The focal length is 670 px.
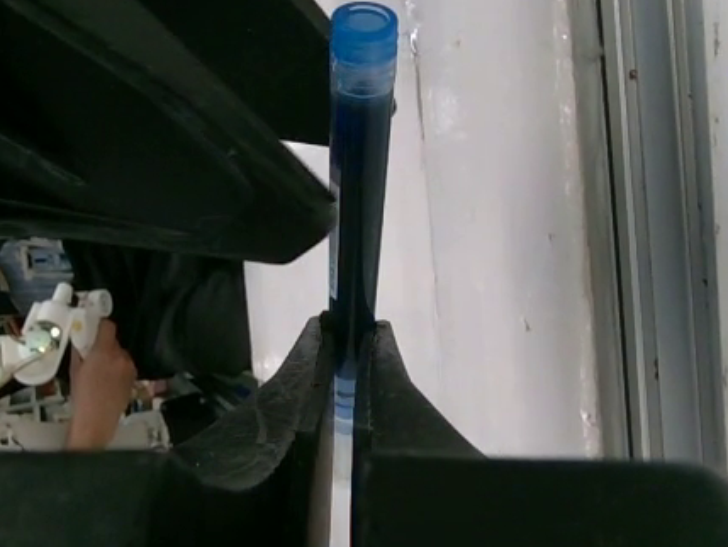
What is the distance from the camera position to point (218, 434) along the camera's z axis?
3.35 inches

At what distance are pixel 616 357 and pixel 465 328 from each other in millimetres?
114

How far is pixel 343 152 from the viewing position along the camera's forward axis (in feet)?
0.338

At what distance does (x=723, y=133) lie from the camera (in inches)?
10.12

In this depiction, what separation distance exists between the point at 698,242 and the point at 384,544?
28.1cm

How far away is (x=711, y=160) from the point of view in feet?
0.863

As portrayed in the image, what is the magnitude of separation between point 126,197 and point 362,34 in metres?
0.039

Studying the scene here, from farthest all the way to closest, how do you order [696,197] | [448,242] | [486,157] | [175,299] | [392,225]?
[175,299], [392,225], [448,242], [486,157], [696,197]

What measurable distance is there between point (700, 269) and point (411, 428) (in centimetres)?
23.4

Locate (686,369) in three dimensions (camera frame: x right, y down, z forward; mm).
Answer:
(141, 42, 289)

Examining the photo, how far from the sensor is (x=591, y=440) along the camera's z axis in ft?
1.098

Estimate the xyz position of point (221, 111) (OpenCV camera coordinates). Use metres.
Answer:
(-0.018, -0.020, 0.084)

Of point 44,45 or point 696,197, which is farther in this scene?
point 696,197

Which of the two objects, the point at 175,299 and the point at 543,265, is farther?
the point at 175,299

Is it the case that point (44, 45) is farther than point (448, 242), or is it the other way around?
point (448, 242)

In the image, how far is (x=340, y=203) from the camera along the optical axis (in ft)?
0.366

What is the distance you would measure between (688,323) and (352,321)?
208mm

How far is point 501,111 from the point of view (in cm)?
36.5

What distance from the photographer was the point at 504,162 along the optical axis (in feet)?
1.211

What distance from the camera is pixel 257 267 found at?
79.7 cm

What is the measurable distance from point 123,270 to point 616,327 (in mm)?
917

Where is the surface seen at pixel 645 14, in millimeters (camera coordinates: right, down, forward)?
(124, -114, 285)

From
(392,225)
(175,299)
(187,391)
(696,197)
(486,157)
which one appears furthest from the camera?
(187,391)
